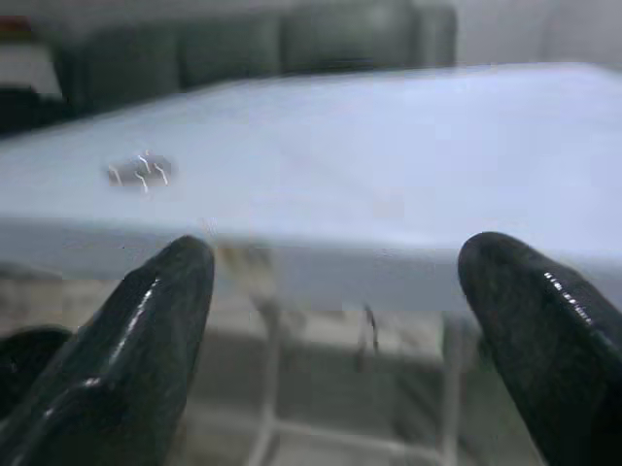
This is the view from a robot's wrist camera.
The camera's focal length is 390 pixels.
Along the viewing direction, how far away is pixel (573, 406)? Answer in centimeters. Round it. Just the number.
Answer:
6
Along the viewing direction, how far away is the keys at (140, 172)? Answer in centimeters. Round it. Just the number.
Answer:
30
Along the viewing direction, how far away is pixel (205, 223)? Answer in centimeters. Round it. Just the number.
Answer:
21
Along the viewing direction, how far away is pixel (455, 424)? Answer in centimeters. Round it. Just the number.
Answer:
68
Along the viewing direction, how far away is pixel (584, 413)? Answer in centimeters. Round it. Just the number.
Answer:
6
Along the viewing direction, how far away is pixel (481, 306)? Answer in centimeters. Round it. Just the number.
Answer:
9
